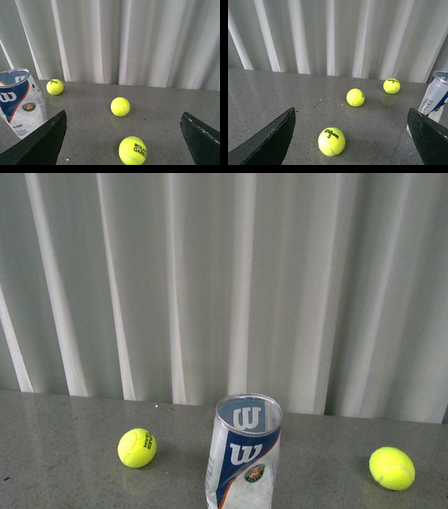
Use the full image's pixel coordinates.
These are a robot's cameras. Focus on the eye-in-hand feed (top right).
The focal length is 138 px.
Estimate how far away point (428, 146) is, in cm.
8.0
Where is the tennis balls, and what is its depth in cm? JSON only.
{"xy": [331, 141], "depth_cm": 32.7}
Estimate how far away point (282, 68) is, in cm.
72.5
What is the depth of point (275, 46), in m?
0.648
